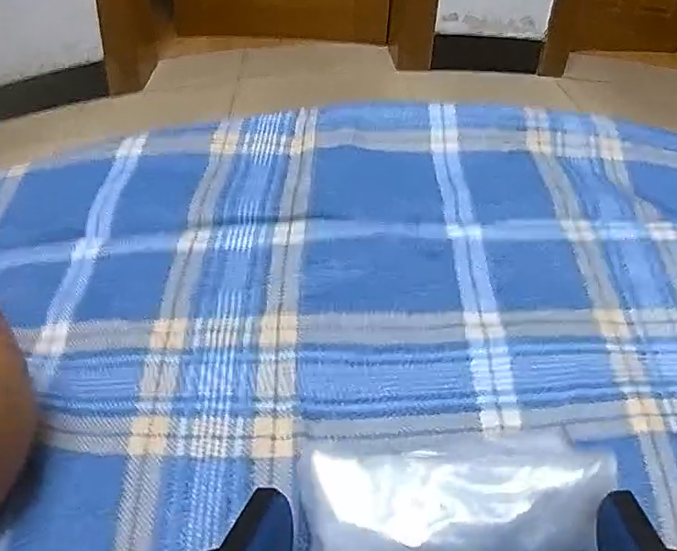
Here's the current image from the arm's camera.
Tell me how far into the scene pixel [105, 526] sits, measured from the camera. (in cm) around 13.3 centimeters
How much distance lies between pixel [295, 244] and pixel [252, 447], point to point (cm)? around 8.3 centimeters
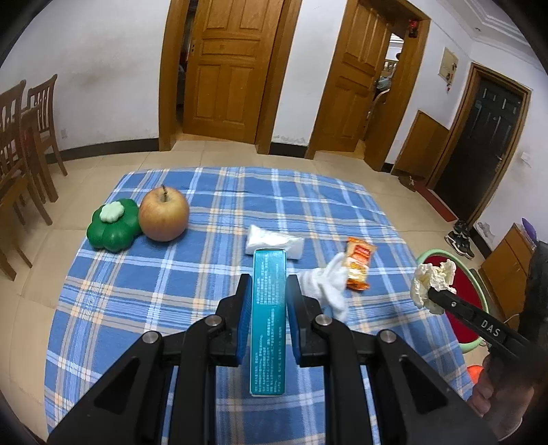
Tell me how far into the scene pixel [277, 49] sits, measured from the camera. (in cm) around 123.0 centimeters
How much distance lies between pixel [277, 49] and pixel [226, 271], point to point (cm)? around 175.9 centimeters
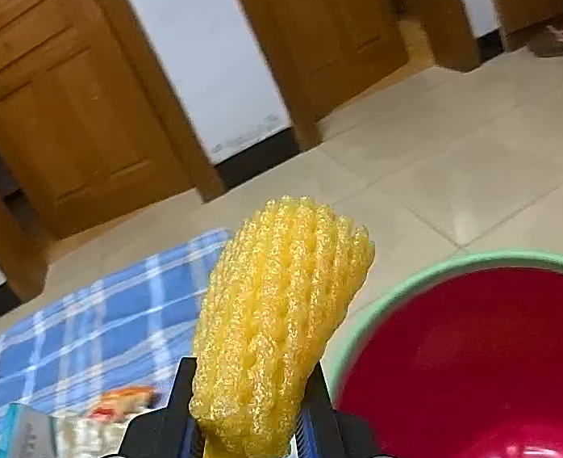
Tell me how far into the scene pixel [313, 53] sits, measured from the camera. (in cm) around 217.9 centimeters
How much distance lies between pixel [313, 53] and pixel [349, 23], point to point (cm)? around 27.6 centimeters
